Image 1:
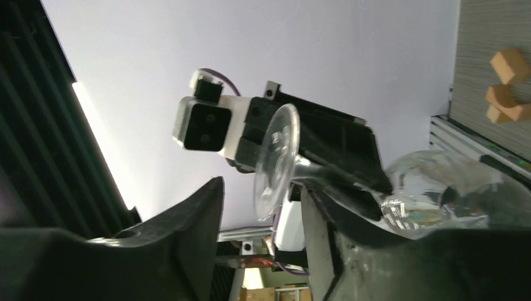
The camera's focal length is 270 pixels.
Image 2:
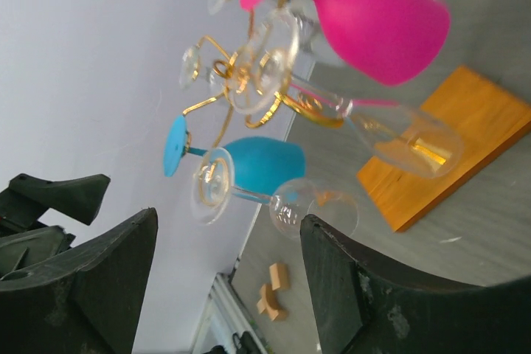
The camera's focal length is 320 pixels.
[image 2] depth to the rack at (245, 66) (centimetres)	24
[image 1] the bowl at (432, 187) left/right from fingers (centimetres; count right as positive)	10
